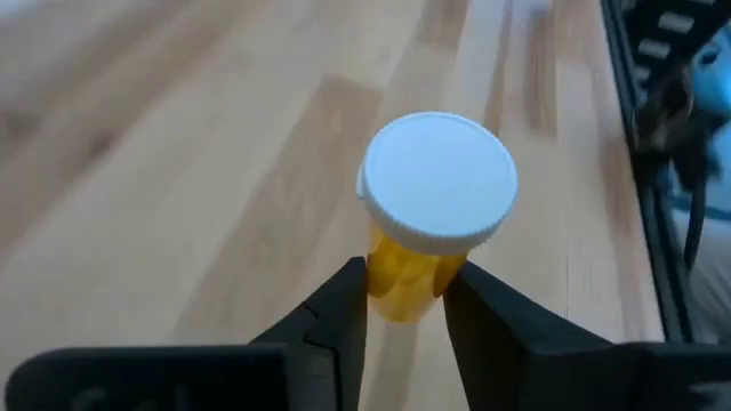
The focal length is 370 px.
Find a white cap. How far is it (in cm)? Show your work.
Position in the image: (438, 176)
Edges: (374, 136), (497, 226)
Size in the image = sqrt((497 - 374)**2 + (226 - 136)**2) = 152 px
Physical size ~ 2.7 cm
Depth = focal length * physical size / size in the image = 370 * 2.7 / 152 = 6.6 cm
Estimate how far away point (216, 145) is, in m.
0.223
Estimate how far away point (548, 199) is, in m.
0.236
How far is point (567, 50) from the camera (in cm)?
34.1
